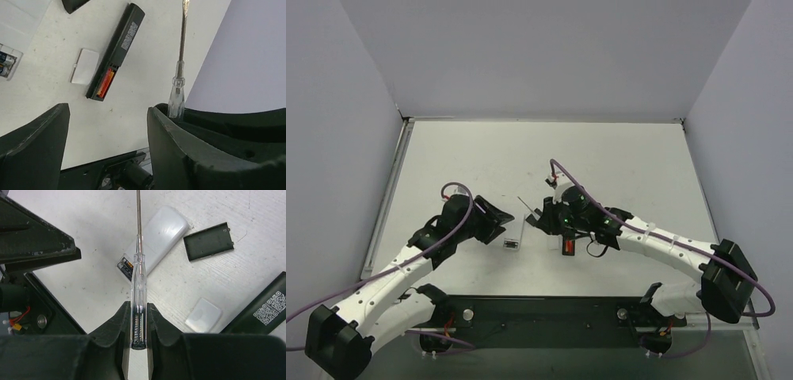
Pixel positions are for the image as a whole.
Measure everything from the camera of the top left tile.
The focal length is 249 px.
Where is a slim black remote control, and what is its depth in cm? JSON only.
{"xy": [117, 48], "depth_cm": 35.4}
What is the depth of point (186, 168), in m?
0.066
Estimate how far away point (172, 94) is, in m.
0.203
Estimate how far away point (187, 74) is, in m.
0.693
